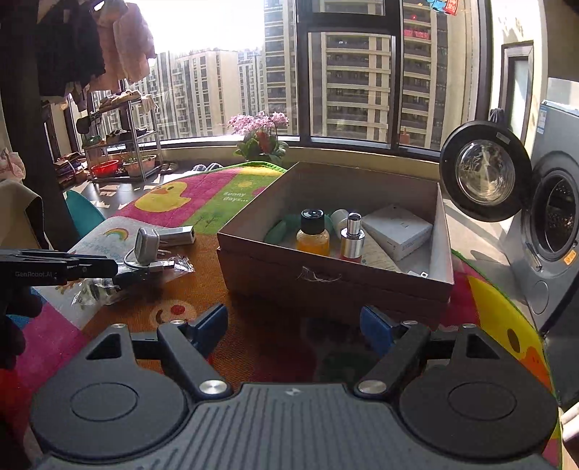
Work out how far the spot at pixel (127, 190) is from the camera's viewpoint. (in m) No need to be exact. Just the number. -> 2.07
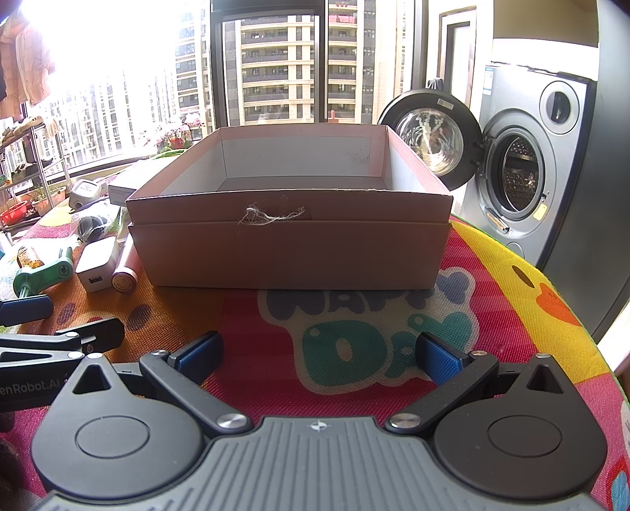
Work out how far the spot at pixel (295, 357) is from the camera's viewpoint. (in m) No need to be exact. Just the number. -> 0.15
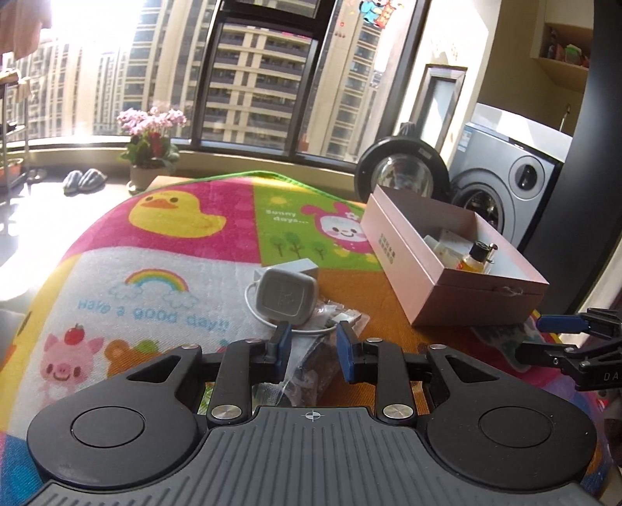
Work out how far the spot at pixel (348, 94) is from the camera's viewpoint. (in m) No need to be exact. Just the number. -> 1.90
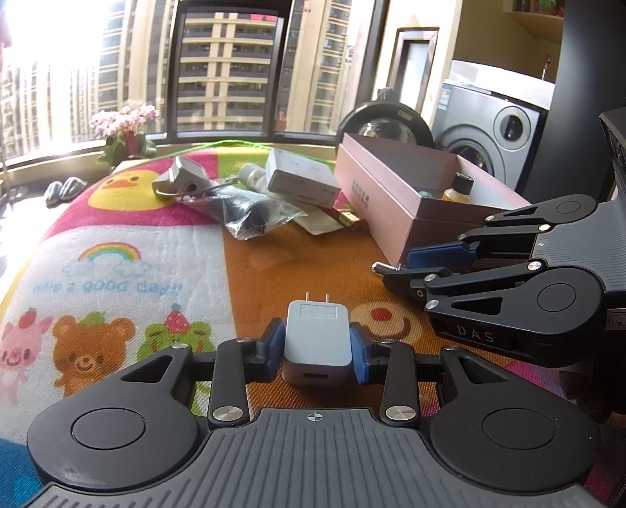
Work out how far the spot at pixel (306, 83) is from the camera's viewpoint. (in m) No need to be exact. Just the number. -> 1.83
